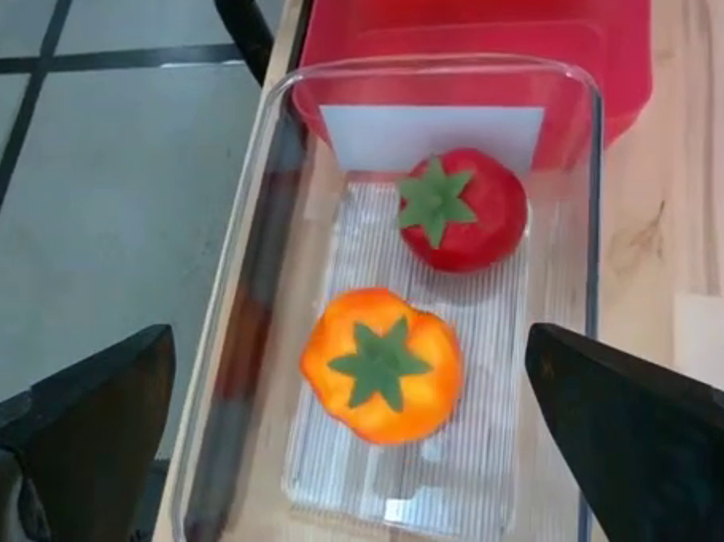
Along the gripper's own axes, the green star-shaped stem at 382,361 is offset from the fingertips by 2.7 centimetres to the right, 7.2 centimetres down and 11.6 centimetres forward.
